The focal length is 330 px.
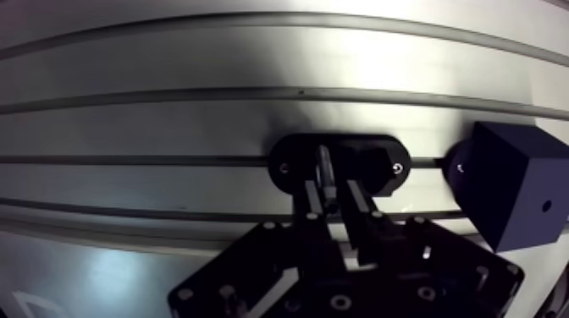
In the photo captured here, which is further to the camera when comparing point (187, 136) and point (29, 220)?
point (29, 220)

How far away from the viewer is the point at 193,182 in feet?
0.796

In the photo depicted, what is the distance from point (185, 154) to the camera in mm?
233

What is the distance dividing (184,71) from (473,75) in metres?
0.208

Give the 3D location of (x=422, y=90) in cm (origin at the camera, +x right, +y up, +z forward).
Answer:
(10.6, 5.1, 20.8)

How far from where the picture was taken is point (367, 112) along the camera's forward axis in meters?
0.217

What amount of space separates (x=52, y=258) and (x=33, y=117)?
0.149 meters

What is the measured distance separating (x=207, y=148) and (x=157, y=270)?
0.127 m

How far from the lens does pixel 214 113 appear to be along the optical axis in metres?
0.220

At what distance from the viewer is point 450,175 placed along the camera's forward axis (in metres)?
0.225

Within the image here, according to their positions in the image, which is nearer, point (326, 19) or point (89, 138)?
point (326, 19)

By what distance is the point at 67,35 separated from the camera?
199 mm

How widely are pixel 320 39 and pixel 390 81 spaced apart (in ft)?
0.184

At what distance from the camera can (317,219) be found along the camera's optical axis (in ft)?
0.442

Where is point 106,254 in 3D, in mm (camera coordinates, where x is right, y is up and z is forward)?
(-153, -85, 263)

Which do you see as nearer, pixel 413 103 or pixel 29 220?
pixel 413 103

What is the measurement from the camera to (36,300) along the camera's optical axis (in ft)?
1.013

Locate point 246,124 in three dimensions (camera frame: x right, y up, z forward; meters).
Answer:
(-0.017, 0.026, 0.223)

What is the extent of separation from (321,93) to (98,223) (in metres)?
0.224

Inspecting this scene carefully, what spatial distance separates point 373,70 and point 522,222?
0.492 ft

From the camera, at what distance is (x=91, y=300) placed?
0.973ft
